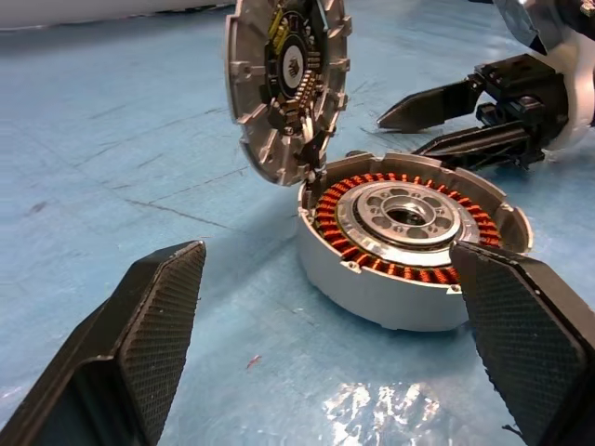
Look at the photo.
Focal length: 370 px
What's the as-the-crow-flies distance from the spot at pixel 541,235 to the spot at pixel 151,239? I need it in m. Roughly 0.205 meters in a straight line.
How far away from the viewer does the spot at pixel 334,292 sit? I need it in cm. It's 14.0 centimeters away.
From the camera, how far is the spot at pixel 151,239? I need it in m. The camera is 0.178 meters from the spot at pixel 151,239.
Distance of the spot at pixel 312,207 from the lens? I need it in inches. Approximately 6.5 inches.
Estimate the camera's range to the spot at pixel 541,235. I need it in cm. 19.7 centimeters from the camera.
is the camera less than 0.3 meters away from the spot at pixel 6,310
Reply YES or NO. YES.
